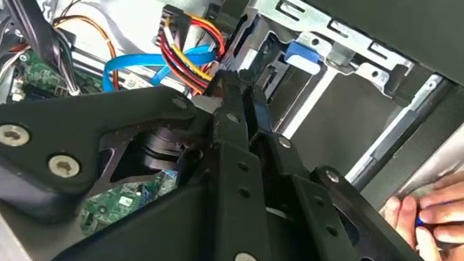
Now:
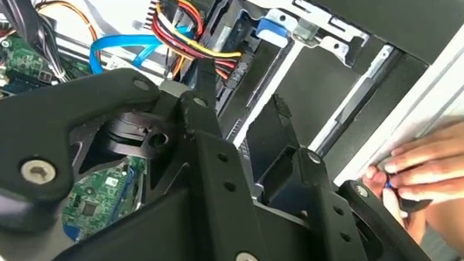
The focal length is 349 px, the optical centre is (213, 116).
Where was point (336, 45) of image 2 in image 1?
[375, 73]
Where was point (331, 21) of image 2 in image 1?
[371, 47]
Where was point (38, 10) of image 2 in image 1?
[57, 25]
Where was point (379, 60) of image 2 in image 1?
[424, 92]
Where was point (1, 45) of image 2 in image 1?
[19, 59]
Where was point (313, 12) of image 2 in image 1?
[351, 37]
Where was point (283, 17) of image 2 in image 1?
[315, 41]
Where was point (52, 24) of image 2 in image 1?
[71, 39]
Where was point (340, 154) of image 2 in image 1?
[375, 194]
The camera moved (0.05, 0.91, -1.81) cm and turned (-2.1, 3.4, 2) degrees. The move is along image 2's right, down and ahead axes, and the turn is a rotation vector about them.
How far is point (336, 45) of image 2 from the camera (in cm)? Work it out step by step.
Same point in image 1: (375, 73)
Lens distortion: small
With the camera's turn undone = (375, 73) rotated by (2.1, -3.4, -2) degrees = (350, 56)
Disparity in x = 350 − 336 = 14 px
Pixels from centre = 350 − 213 = 137 px
Depth = (focal length × move right − pixels from centre × move ahead) / disparity = (349 × 0.05 − 137 × (-1.81)) / 14 = (17.45 − (-247.97)) / 14 = 265.42 / 14 = 19.0 cm
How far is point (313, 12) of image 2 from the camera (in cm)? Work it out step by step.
Same point in image 1: (351, 37)
Lens distortion: small
With the camera's turn undone = (351, 37) rotated by (2.1, -3.4, -2) degrees = (326, 21)
Disparity in x = 326 − 313 = 13 px
Pixels from centre = 326 − 213 = 113 px
Depth = (focal length × move right − pixels from centre × move ahead) / disparity = (349 × 0.05 − 113 × (-1.81)) / 13 = (17.45 − (-204.53)) / 13 = 221.98 / 13 = 17.1 cm
